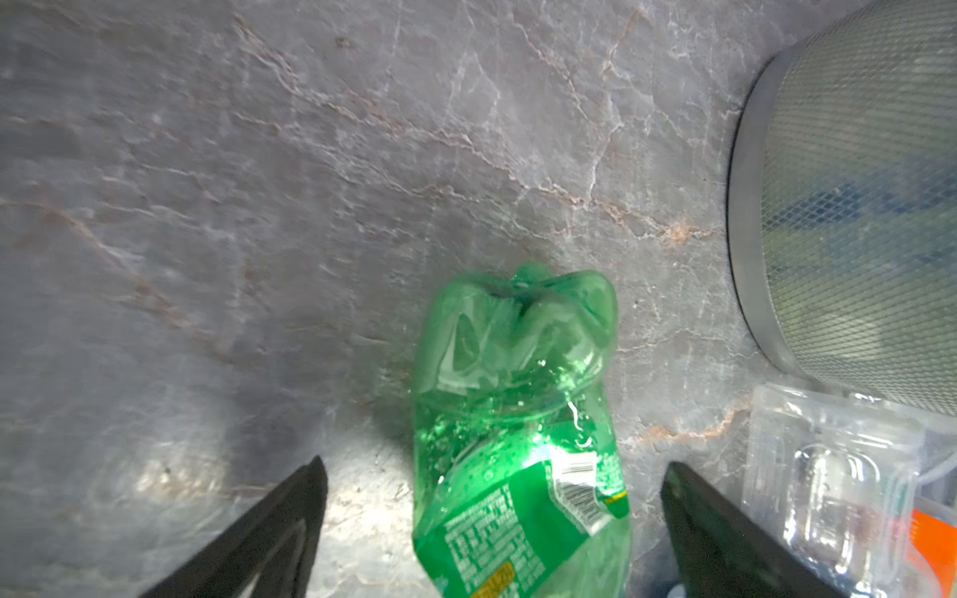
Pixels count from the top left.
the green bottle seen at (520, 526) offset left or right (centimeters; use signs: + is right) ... 1.3
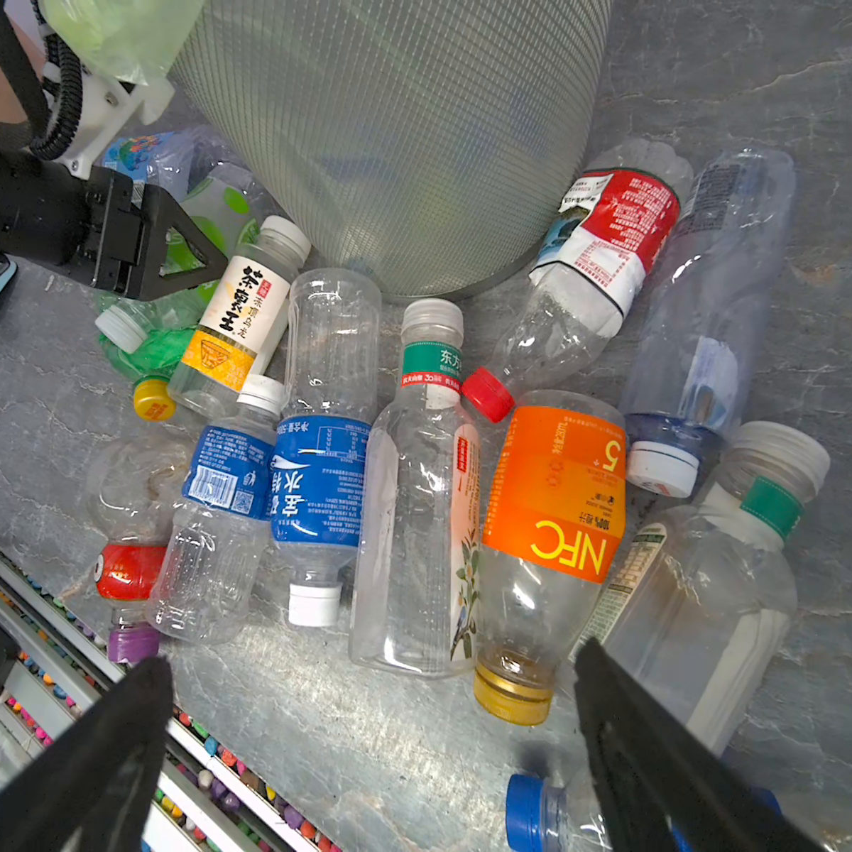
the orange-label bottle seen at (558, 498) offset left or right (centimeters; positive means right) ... 9.6
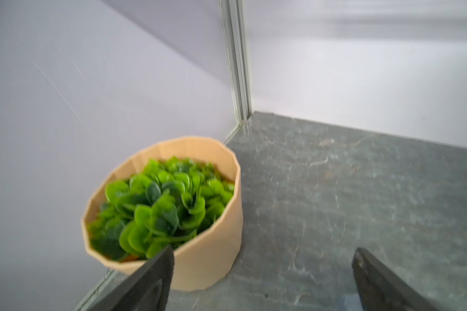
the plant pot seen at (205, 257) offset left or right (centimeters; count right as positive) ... -4.2
